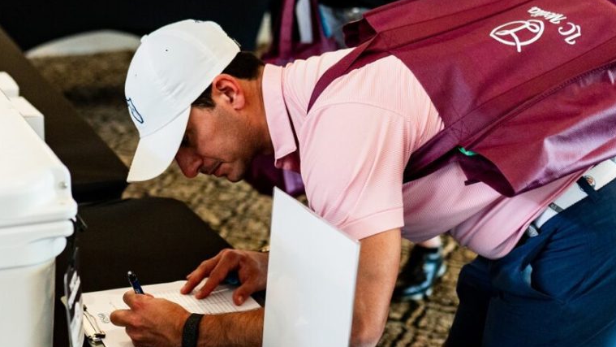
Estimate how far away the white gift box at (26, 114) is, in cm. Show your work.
Edge pixels: (10, 98), (45, 140)
Physical size ≈ 8.9 cm
Apparent size = sqrt((45 - 10)^2 + (140 - 98)^2) = 55 px
Focal length ≈ 1080 px
Depth = focal length * physical size / apparent size = 1080 * 8.9 / 55 = 174.8 cm
